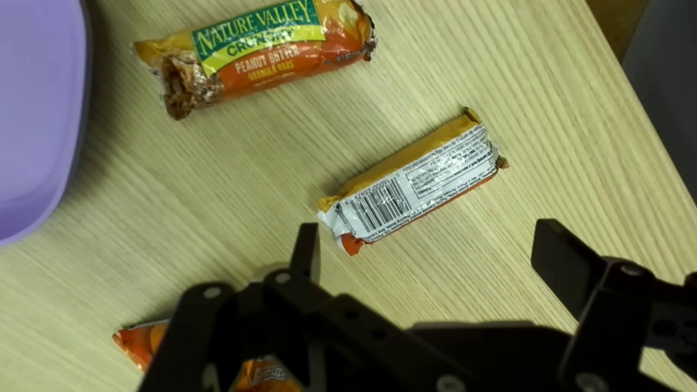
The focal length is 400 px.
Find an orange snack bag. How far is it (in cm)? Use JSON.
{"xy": [298, 38], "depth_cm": 21.1}
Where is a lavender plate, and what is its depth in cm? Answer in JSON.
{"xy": [44, 26], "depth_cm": 21.7}
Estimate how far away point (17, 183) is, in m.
0.24
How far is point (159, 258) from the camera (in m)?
0.27
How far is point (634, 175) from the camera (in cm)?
29.4
